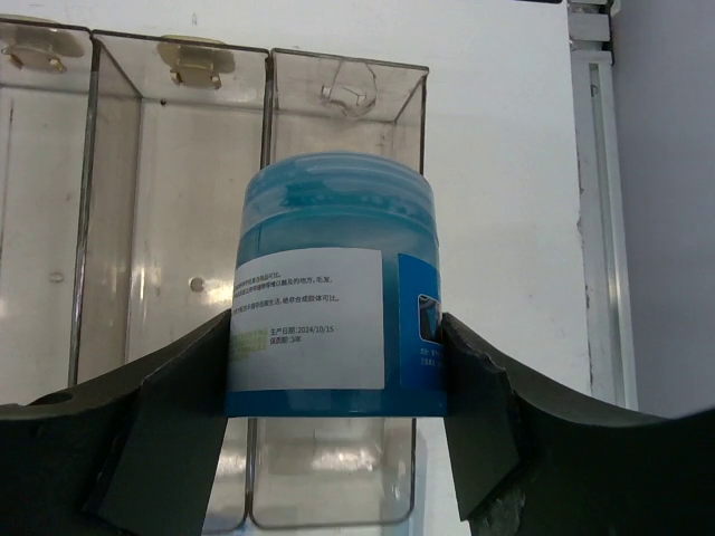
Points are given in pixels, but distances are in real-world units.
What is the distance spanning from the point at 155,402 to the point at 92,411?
0.02 meters

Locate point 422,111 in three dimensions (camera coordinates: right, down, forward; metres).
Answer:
(0.035, -0.088, 0.234)

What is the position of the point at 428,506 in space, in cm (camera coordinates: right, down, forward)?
(4.4, 14.5, 27.1)

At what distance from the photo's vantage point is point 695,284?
28.6cm

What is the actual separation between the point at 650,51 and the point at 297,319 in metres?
0.35

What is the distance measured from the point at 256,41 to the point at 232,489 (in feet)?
0.89

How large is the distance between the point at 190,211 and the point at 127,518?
0.682ft

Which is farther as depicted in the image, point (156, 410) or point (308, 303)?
point (308, 303)

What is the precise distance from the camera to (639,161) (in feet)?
1.07

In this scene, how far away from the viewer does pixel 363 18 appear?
284 mm

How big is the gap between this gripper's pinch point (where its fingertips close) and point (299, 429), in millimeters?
139

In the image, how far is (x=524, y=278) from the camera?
0.957ft

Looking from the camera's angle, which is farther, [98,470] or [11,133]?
[11,133]

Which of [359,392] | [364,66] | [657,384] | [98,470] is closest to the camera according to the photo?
[98,470]

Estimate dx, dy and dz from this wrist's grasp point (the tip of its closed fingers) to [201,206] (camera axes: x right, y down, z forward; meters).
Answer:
(-0.087, -0.057, 0.110)

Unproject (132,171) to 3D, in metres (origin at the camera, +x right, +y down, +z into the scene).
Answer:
(-0.132, -0.061, 0.255)

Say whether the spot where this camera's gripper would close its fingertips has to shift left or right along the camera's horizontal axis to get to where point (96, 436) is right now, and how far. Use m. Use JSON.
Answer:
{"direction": "left", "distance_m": 0.033}

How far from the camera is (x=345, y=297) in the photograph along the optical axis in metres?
0.11

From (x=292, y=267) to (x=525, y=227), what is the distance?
226mm

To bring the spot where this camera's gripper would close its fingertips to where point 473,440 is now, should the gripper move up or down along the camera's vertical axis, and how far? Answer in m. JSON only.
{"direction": "down", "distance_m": 0.022}

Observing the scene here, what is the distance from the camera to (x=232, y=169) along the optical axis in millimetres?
264

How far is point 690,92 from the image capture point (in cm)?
28.8

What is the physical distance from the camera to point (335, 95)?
243 millimetres

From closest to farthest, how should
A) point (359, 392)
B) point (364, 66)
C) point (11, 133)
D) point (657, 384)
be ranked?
point (359, 392)
point (364, 66)
point (11, 133)
point (657, 384)

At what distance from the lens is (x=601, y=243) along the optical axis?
0.32 metres

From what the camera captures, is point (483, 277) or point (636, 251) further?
point (636, 251)

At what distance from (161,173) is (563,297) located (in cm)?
27.0
